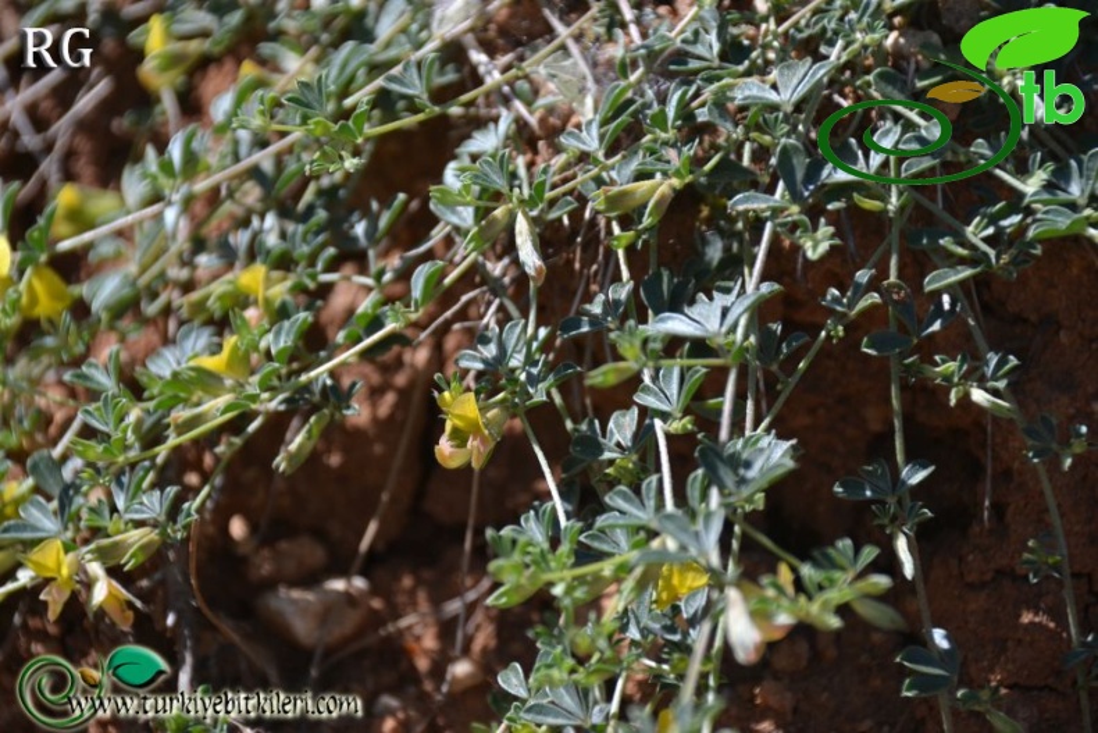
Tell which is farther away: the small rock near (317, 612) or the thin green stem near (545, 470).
small rock
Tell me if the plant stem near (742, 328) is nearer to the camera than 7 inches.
No
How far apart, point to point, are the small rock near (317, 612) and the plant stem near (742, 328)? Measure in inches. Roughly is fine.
5
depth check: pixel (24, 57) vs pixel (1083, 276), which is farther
pixel (24, 57)
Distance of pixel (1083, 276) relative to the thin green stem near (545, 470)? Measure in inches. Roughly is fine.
5
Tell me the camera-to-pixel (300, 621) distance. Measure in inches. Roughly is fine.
16
